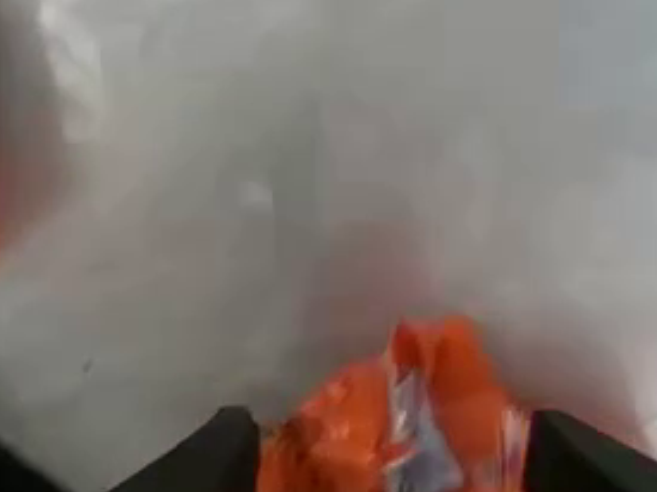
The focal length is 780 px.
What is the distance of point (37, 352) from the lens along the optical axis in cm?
14.2

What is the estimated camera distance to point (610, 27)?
0.109 m

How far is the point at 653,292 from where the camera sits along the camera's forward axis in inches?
5.03

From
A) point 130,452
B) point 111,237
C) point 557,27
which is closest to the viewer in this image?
point 557,27

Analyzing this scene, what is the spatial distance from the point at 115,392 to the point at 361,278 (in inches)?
2.12

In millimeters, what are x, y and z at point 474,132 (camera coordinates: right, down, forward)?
(21, -17, 117)

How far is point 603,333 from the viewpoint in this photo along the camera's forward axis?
13.2 centimetres

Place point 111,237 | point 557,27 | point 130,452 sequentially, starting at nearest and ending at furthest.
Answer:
point 557,27 < point 111,237 < point 130,452

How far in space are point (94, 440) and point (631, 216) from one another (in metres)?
0.108

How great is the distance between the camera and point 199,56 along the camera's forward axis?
0.376 feet

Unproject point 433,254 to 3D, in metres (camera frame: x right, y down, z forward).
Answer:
(0.017, 0.002, 0.127)

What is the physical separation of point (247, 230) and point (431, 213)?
0.098 feet

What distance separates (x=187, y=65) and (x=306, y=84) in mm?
18

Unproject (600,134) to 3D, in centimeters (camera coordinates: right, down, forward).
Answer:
(4.0, -1.6, 11.6)

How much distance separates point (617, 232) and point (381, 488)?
5.4 cm

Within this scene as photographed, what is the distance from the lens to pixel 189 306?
5.32 inches

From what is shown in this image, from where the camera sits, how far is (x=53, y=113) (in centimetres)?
12.0

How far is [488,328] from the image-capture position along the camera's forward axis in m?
0.133

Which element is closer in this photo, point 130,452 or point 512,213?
point 512,213

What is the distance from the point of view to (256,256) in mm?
130

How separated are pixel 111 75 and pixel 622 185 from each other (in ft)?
0.257
